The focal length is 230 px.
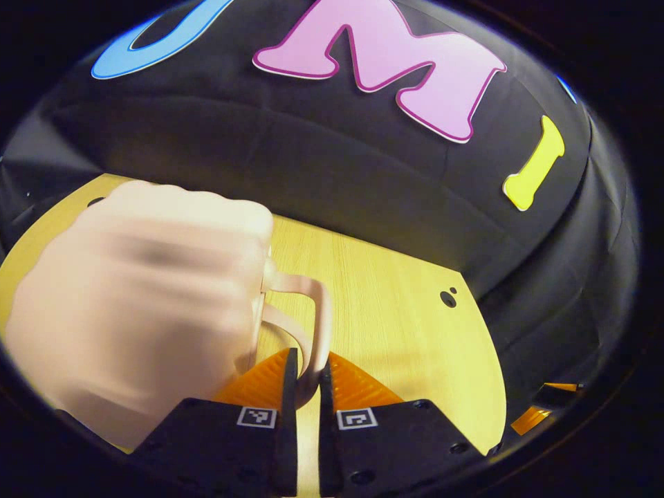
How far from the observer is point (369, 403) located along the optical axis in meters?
0.07

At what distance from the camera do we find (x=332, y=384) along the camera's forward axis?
0.311 ft

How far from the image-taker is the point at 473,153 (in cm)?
28.0

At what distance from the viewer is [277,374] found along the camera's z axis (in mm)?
100

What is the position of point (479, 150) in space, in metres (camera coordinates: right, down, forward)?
(0.249, -0.183, 0.272)

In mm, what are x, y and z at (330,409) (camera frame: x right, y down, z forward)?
(2, 78, 71)

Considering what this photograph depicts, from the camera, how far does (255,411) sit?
0.195 ft

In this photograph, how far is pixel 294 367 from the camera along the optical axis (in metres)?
0.11

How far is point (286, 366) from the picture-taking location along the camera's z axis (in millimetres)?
111

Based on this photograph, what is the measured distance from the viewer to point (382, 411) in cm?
6.3

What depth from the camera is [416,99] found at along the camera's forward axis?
0.23 meters

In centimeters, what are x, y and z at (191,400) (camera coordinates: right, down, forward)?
(-5.6, 7.2, 5.7)
